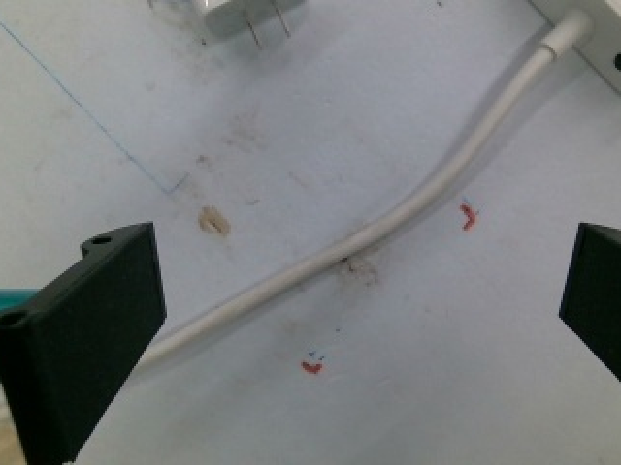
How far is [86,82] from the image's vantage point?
196 millimetres

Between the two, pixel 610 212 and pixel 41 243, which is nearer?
pixel 610 212

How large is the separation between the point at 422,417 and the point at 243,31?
0.193 meters

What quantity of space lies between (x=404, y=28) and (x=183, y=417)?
20.5cm

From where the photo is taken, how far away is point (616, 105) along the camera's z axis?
17.7 centimetres

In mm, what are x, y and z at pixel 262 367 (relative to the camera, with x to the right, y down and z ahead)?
(-22, 62, 195)

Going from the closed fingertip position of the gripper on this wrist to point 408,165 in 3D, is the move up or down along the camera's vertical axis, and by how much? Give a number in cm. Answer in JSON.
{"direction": "up", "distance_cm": 3.7}

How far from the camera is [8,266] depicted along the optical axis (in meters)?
0.203

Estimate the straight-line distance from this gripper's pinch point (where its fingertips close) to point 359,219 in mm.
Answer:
77

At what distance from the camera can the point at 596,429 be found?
0.184 metres

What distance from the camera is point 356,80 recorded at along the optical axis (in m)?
0.186

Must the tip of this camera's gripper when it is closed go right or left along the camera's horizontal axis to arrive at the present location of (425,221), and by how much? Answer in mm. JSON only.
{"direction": "right", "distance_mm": 38}

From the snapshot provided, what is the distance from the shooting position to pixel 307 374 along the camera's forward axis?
0.194 meters

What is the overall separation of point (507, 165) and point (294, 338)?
123mm

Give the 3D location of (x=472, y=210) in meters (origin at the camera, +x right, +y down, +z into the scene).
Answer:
(0.072, -0.010, 0.184)

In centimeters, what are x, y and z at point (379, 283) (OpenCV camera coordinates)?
(3.1, 2.3, 18.9)

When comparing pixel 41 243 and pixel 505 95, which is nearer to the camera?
pixel 505 95

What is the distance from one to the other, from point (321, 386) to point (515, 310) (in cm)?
9.4

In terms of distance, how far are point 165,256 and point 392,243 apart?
0.342 ft

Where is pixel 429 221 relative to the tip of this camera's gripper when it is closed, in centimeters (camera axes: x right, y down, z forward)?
(4.0, -1.2, 7.3)

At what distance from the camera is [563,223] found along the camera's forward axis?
0.595 ft

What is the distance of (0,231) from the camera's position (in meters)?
0.203

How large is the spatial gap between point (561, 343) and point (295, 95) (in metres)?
0.163

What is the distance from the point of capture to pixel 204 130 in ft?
0.632

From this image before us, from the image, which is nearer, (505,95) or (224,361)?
(505,95)
